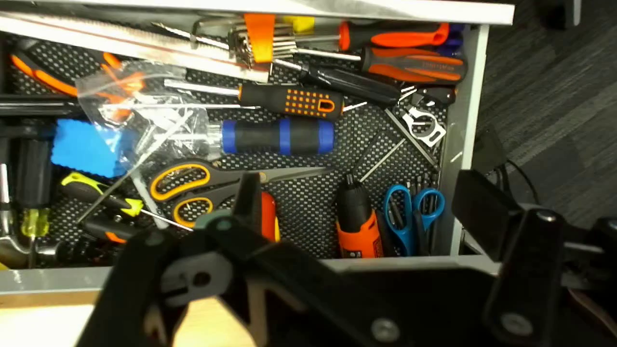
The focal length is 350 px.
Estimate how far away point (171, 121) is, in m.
0.420
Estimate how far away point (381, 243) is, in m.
0.510
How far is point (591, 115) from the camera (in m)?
1.378
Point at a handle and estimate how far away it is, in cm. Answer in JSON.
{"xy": [290, 100], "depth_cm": 42.5}
